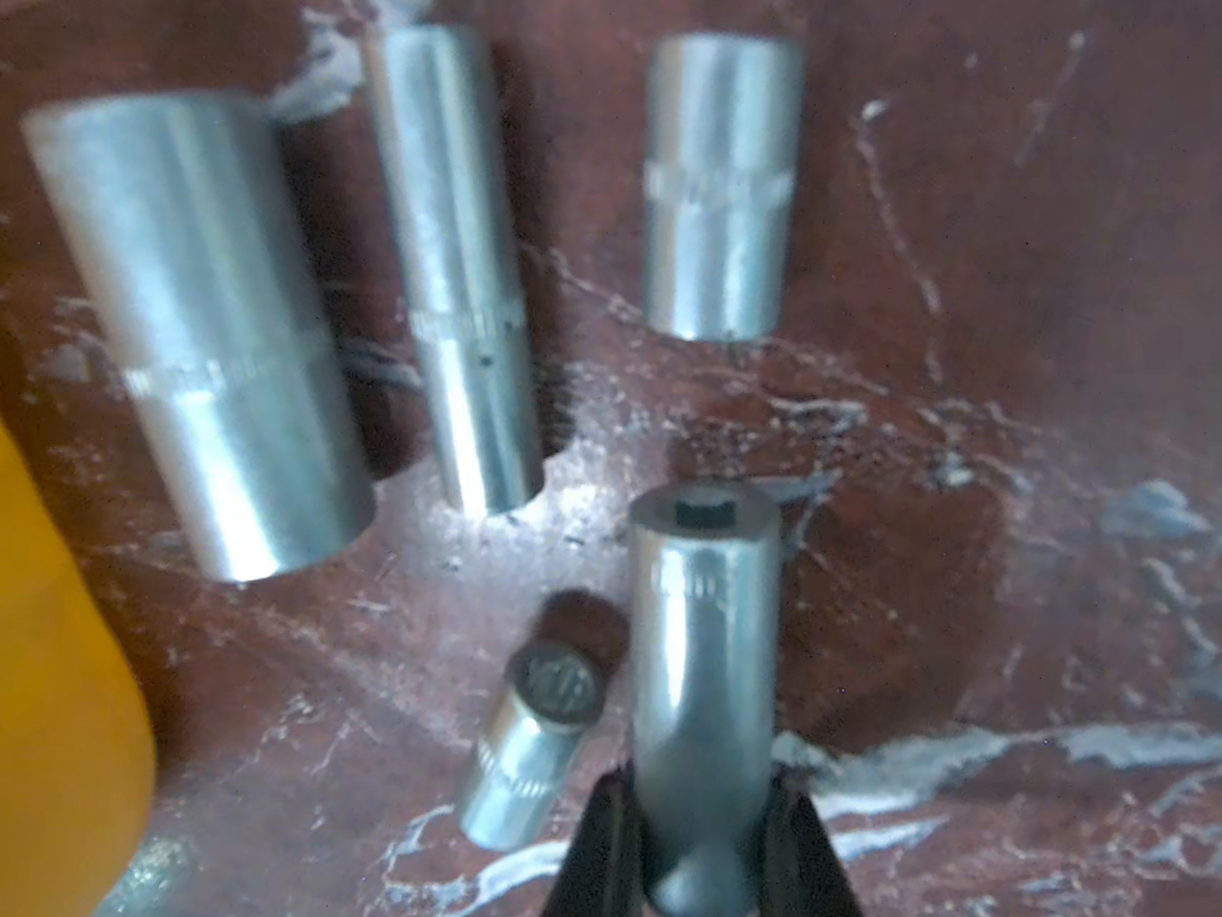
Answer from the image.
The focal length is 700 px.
Measure the short socket @ (x=548, y=711) for me, longest side. Report lengths in mm. Return JSON. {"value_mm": 28}
Could you tell me the width of the short socket @ (x=548, y=711)? Report lengths in mm. Return JSON. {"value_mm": 12}
Estimate how far from the lens the short socket @ (x=548, y=711) is. Report lengths in mm. Return JSON. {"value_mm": 89}
